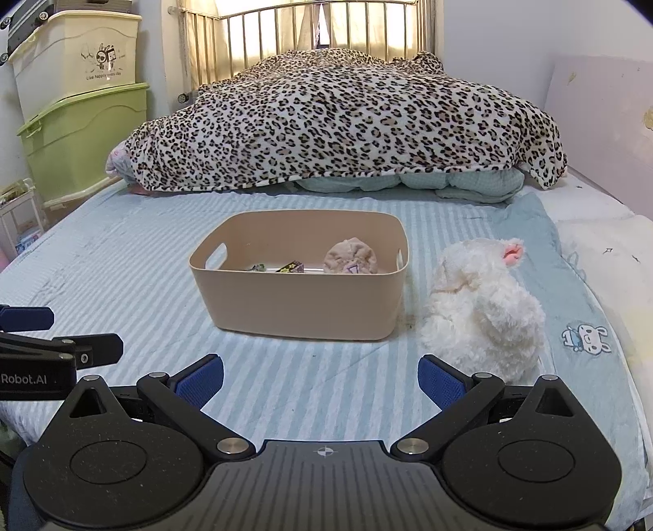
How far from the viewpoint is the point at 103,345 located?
0.141 meters

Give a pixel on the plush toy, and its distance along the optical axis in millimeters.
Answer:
(477, 309), 306 millimeters

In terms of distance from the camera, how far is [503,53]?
90.8 centimetres

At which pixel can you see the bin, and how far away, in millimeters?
(302, 302), 367 millimeters

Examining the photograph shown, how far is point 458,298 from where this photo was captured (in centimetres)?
36.7

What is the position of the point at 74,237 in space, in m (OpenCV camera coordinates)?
(-0.799, -0.158, 0.724)

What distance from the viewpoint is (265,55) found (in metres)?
1.606

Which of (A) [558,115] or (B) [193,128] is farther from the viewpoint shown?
(A) [558,115]

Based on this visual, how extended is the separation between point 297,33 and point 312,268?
1907mm

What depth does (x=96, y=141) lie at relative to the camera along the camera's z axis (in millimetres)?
952

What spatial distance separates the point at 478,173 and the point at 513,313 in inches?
23.60

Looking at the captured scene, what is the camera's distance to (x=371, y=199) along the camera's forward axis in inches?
31.72

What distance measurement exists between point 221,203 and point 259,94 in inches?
14.22

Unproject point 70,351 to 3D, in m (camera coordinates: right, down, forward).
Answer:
(-0.125, 0.031, 0.109)

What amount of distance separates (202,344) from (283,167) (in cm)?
57.4

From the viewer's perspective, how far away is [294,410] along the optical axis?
1.075 ft

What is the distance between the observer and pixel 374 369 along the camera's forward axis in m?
0.372

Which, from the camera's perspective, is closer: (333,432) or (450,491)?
(450,491)
